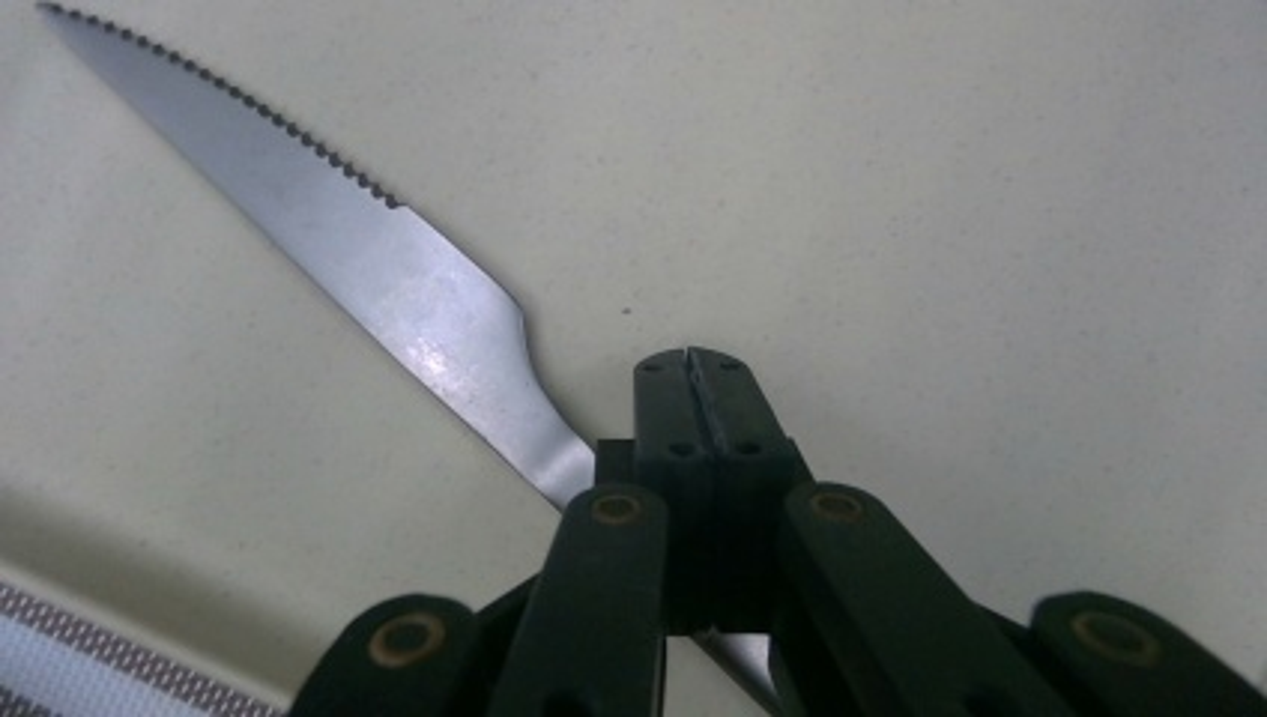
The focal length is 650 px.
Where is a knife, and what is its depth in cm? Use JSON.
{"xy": [416, 291], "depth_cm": 11.7}
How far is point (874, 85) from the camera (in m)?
0.118
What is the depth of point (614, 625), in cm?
5.4
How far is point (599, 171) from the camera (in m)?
0.118
